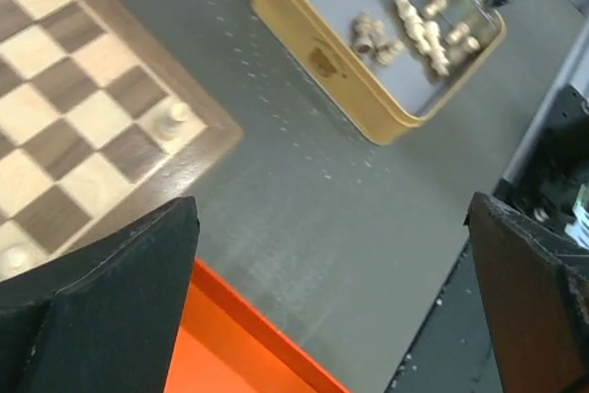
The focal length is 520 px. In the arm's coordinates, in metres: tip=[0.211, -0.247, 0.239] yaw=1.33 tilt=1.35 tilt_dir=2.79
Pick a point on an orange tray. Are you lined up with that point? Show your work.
Orange tray: pixel (239, 381)
Going straight down, the gripper lands at: (183, 308)
Gap right in the image ≈ 0.041 m
Gap up in the image ≈ -0.042 m
Image right, in the arm's axes = (cos(yaw), sin(yaw)) = (cos(1.33), sin(1.33)) = (0.238, 0.971)
Image up, in the arm's axes = (-sin(yaw), cos(yaw)) = (-0.971, 0.238)
Move = gap right × image right + gap up × image up = 0.041 × (0.238, 0.971) + (-0.042) × (-0.971, 0.238) = (0.051, 0.030) m
Target = tip + move = (0.211, -0.247) + (0.051, 0.030) = (0.262, -0.217) m
Length of the move = √(0.051² + 0.030²) = 0.059 m
Lined up (within 0.02 m)? 0.059 ≥ 0.02, so no
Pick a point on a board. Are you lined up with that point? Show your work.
Board: pixel (38, 92)
Going straight down, the gripper lands at: (183, 308)
Gap right in the image ≈ -0.109 m
Gap up in the image ≈ 0.115 m
Image right, in the arm's axes = (cos(yaw), sin(yaw)) = (cos(1.33), sin(1.33)) = (0.238, 0.971)
Image up, in the arm's axes = (-sin(yaw), cos(yaw)) = (-0.971, 0.238)
Move = gap right × image right + gap up × image up = -0.109 × (0.238, 0.971) + 0.115 × (-0.971, 0.238) = (-0.138, -0.078) m
Target = tip + move = (0.211, -0.247) + (-0.138, -0.078) = (0.073, -0.325) m
Length of the move = √((-0.138)² + (-0.078)²) = 0.159 m
Lined up (within 0.02 m)? 0.159 ≥ 0.02, so no
